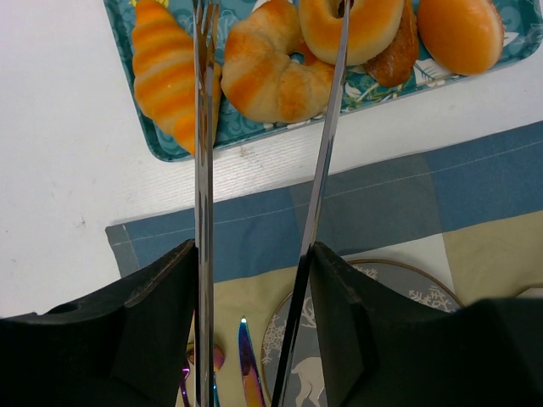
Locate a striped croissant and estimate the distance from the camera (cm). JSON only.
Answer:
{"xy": [165, 77], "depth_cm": 27.8}

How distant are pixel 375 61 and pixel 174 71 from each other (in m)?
0.178

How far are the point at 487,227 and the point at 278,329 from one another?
0.227 meters

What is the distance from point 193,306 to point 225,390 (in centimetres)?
27.3

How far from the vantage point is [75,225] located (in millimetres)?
356

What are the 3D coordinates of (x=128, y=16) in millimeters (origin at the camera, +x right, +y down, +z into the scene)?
(-138, -190, 324)

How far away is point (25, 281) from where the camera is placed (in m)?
0.369

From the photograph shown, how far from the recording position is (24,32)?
1.114 feet

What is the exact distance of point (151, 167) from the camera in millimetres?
342

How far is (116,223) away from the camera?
352mm

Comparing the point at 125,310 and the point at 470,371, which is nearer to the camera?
the point at 470,371

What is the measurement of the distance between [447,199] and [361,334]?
0.294 metres

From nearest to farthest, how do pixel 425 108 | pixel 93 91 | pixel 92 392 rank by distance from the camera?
pixel 92 392, pixel 425 108, pixel 93 91

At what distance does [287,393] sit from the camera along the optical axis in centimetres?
34.0

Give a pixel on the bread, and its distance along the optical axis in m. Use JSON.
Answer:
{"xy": [373, 30], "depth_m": 0.243}

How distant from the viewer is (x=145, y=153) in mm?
341

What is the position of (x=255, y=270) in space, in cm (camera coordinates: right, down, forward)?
(-1.2, 6.3, 33.9)

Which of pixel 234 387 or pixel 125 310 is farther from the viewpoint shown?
pixel 234 387

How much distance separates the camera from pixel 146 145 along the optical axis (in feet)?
1.117

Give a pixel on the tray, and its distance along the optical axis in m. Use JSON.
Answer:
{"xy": [245, 131], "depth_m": 0.328}
